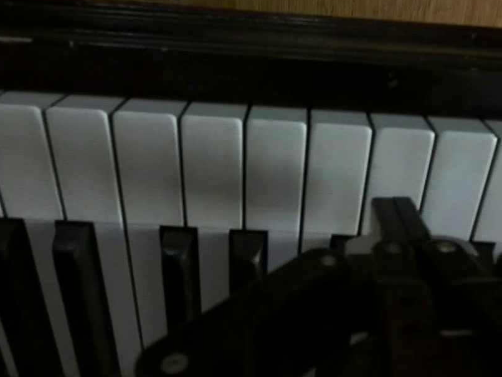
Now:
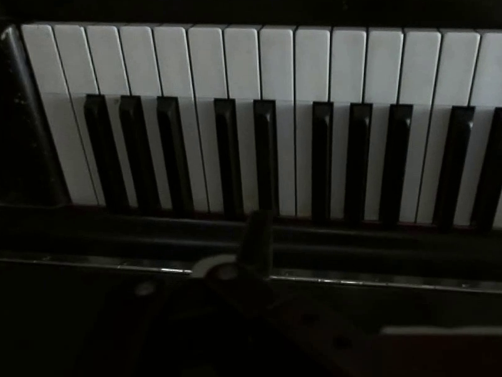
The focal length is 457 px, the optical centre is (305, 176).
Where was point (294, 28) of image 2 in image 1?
[305, 115]
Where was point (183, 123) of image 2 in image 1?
[103, 260]
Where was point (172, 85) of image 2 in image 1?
[83, 202]
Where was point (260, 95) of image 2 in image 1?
[242, 222]
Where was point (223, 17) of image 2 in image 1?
[172, 87]
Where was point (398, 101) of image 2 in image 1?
[473, 237]
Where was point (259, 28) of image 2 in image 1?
[244, 114]
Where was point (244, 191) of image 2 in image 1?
hidden
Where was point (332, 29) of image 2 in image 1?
[372, 121]
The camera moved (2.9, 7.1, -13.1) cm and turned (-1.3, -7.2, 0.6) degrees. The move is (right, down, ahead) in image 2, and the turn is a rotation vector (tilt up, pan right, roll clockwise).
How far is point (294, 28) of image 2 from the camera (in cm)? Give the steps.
Same point in image 1: (305, 115)
Lens distortion: small
Without the rotation = (305, 115) rotated by (1.3, 7.2, -0.6) degrees = (362, 104)
Disparity in y = 104 - 28 = 76 px
Pixels from centre = 104 - 176 = -72 px
Depth = (focal length * move down - pixels from centre * move ahead) / disparity = (457 * 7.1 - (-72) * (-13.1)) / 76 = (3244.7 - 943.2) / 76 = 2301.5 / 76 = 30.3 cm
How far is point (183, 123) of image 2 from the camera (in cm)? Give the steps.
Same point in image 1: (103, 260)
Lens distortion: small
Without the rotation = (103, 260) rotated by (1.3, 7.2, -0.6) degrees = (170, 247)
Disparity in y = 247 - 123 = 124 px
Pixels from centre = 247 - 176 = 71 px
Depth = (focal length * move down - pixels from centre * move ahead) / disparity = (457 * 7.1 - 71 * (-13.1)) / 124 = (3244.7 - (-930.1)) / 124 = 4174.8 / 124 = 33.7 cm
